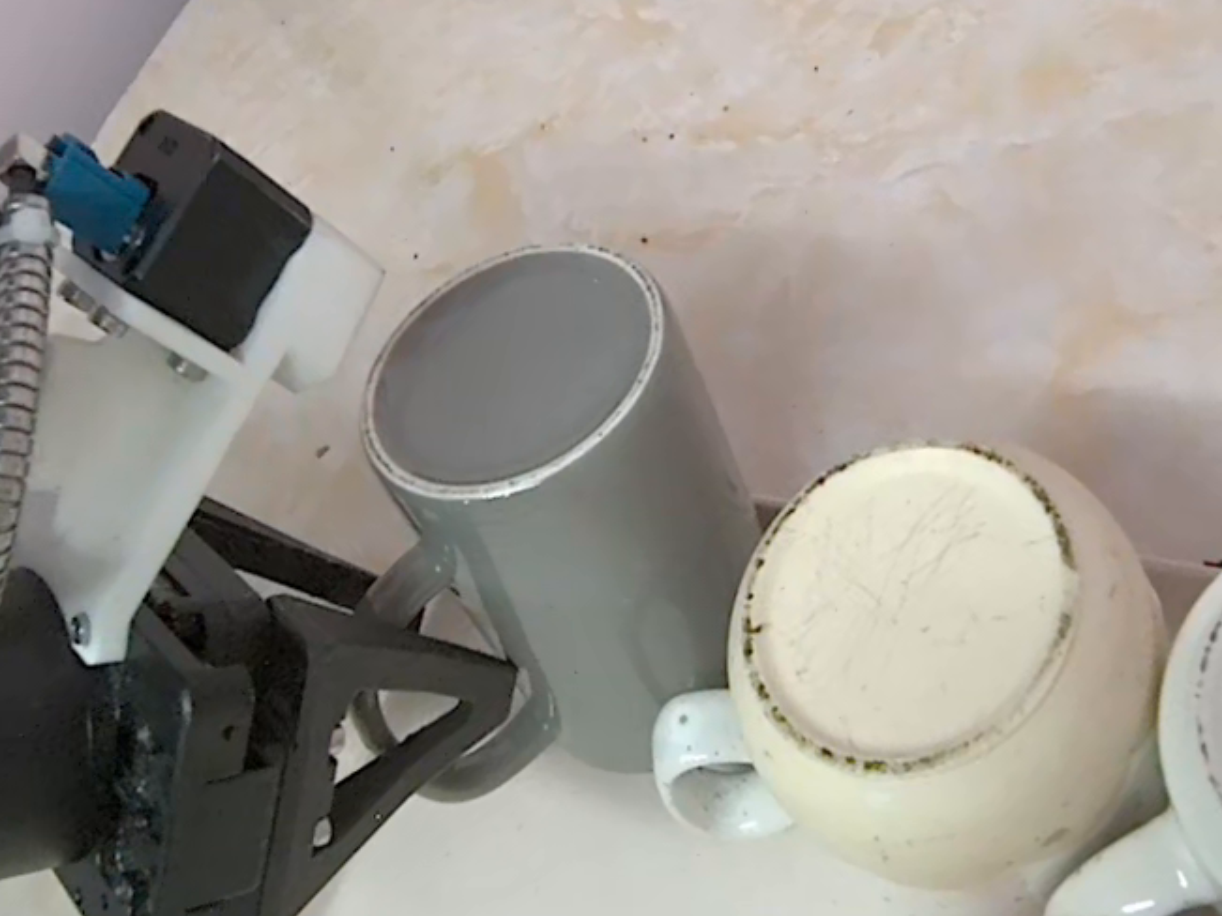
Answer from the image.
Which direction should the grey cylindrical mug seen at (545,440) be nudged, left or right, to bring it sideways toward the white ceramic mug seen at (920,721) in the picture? right
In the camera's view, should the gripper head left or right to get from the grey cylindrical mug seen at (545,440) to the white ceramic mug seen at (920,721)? right
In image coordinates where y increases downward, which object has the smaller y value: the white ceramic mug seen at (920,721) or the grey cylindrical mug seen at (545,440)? the grey cylindrical mug
